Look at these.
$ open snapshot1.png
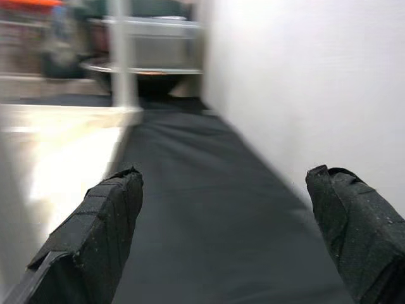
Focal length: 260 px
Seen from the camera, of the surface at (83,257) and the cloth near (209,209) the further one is the cloth near (209,209).
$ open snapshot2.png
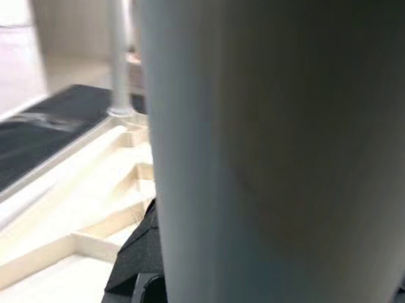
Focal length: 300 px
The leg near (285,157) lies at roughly 1.7 inches from the camera.
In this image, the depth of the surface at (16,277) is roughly 12.6 inches.
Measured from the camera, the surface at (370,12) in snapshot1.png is 12.1 inches away.
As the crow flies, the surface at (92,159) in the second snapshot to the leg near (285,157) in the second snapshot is 19.5 inches.
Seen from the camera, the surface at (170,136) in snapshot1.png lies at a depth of 22.4 inches.
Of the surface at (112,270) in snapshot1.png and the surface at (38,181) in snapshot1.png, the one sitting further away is the surface at (38,181) in snapshot1.png.
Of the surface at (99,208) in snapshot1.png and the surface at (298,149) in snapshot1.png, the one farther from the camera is the surface at (298,149) in snapshot1.png.
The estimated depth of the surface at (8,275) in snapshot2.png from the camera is 12.6 inches.
